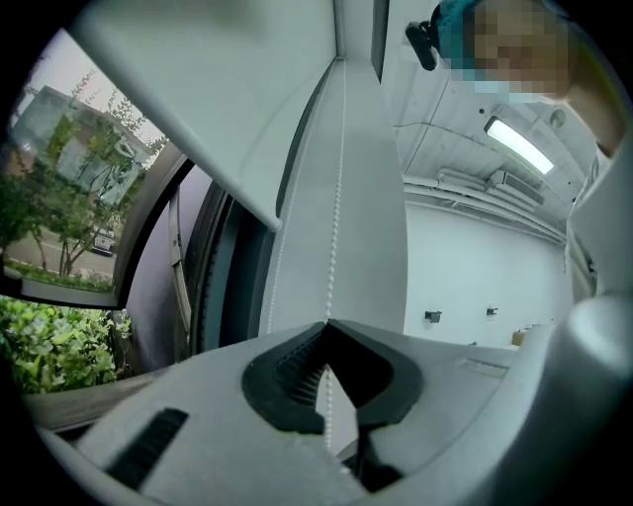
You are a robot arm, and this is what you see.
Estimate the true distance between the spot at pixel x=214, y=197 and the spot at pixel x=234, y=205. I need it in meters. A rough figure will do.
0.10 m.
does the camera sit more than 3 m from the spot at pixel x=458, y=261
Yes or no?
No.
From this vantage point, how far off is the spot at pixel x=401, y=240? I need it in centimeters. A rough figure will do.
23 cm.
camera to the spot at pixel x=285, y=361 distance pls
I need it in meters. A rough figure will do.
0.06 m.
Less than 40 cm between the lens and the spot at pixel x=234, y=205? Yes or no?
Yes.
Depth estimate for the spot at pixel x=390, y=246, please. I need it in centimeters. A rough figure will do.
23 cm.
